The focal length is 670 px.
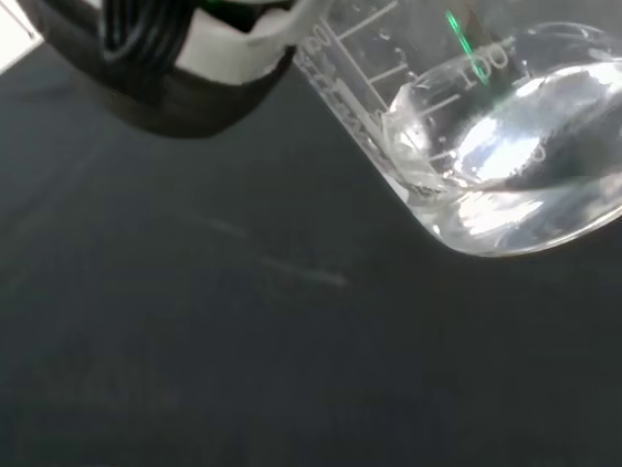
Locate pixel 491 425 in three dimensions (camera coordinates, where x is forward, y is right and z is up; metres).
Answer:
(0.266, 0.071, -0.075)

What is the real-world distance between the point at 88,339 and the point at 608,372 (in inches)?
10.02

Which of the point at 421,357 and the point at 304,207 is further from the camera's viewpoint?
the point at 304,207

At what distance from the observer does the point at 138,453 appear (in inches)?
11.74

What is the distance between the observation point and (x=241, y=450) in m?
0.286

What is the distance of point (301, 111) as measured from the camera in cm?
50.8

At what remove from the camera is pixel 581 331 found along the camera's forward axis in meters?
0.291

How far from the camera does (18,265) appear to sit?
436 mm

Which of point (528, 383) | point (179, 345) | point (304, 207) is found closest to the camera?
point (528, 383)

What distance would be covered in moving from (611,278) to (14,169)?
17.64 inches

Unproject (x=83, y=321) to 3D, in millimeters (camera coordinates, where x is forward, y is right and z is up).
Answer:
(376, -125, -49)

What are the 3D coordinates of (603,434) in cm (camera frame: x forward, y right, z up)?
(25.3, 10.9, -7.5)

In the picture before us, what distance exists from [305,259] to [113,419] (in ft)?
0.415

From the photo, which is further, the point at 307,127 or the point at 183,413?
the point at 307,127

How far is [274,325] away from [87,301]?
121 millimetres

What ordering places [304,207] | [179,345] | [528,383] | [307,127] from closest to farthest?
1. [528,383]
2. [179,345]
3. [304,207]
4. [307,127]

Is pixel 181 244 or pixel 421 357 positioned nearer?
pixel 421 357

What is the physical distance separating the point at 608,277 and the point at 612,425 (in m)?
0.079

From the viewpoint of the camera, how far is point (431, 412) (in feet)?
0.910

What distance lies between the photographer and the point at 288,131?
1.604 ft

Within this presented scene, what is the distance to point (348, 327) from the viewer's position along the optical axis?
0.325 metres

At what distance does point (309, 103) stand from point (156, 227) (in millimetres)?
159

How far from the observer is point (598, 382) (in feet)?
0.885
